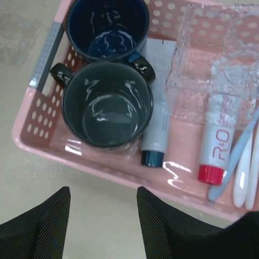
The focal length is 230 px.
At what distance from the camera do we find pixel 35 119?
0.829 feet

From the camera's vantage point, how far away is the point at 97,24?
0.292 meters

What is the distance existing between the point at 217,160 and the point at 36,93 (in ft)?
0.707

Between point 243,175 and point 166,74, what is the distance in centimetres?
15.7

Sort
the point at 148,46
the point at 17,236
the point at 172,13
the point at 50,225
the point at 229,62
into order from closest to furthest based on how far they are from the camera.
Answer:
the point at 17,236 → the point at 50,225 → the point at 229,62 → the point at 172,13 → the point at 148,46

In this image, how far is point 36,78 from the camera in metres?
0.240

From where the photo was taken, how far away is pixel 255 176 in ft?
0.964

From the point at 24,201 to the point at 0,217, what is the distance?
0.129 feet

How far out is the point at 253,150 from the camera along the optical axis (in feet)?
0.996

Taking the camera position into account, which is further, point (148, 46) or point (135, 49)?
point (148, 46)

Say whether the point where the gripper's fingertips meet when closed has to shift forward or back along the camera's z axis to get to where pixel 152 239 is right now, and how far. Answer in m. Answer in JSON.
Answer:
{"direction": "back", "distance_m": 0.049}

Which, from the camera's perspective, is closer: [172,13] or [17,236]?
[17,236]

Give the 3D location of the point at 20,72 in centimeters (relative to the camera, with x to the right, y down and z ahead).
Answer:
(-16.0, -8.3, 32.9)

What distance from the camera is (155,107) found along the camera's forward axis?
289 millimetres

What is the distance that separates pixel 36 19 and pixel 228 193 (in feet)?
1.195

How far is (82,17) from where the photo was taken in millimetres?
266

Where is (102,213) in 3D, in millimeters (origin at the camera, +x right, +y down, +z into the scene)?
(-35, 109, 298)

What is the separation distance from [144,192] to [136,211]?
0.614ft

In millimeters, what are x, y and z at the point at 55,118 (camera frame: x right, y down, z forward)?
(-98, -14, 305)

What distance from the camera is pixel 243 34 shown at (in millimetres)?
276

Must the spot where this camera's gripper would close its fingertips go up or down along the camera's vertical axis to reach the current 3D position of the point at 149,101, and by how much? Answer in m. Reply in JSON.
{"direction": "up", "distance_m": 0.065}

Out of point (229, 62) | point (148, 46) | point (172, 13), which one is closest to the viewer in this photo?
point (229, 62)

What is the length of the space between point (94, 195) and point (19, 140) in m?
0.123

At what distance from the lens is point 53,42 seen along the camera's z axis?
24.7 centimetres

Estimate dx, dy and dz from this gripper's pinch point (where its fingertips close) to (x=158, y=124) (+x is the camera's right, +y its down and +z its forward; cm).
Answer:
(5.1, -4.3, 14.1)

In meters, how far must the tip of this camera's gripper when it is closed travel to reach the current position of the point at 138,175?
0.165

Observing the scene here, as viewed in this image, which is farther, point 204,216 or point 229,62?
point 204,216
